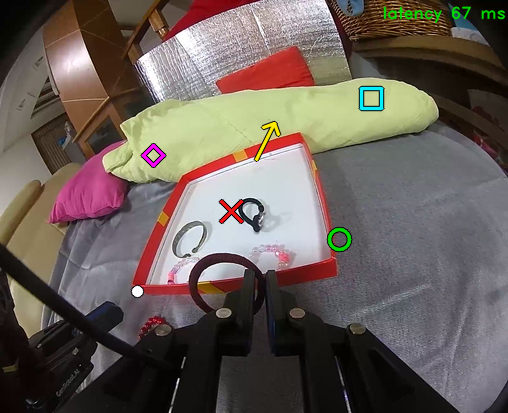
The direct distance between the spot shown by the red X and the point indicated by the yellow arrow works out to 18.8 cm.
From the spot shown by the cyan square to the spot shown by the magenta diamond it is 47.0 cm.
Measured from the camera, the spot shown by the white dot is 24.9 cm away.
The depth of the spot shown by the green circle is 19.1 cm.
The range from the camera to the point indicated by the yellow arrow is 32.7 cm.
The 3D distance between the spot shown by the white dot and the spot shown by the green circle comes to 29.4 cm.
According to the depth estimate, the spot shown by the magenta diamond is 38.0 cm from the camera.
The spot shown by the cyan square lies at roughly 25.9 cm from the camera.
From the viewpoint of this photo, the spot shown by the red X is 28.1 cm away.
